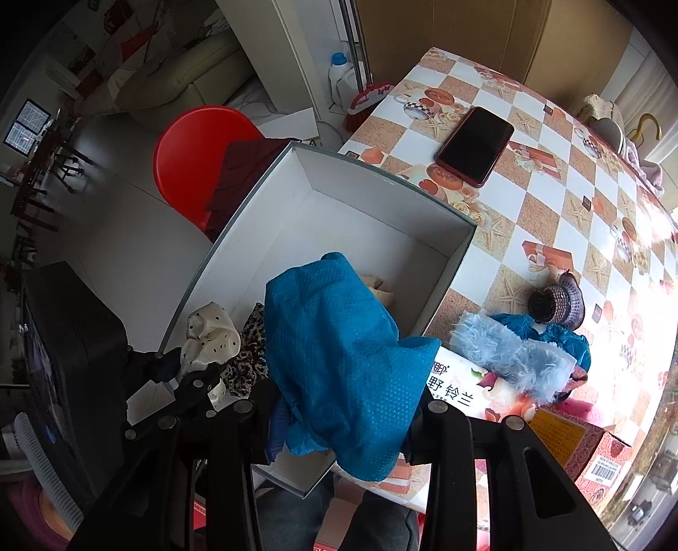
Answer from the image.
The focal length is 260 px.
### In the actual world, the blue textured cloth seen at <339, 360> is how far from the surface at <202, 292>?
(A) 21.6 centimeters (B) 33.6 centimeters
A

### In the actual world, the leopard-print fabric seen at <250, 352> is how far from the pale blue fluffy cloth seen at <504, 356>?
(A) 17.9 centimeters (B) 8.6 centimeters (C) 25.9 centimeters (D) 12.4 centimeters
C

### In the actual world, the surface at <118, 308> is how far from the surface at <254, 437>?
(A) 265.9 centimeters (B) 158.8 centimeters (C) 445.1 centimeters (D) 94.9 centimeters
B

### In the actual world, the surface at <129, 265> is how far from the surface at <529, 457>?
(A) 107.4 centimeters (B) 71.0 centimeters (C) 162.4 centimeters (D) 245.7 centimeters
C

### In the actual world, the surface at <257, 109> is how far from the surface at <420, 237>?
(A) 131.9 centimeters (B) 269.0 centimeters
A

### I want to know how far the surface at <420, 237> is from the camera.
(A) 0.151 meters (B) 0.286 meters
B

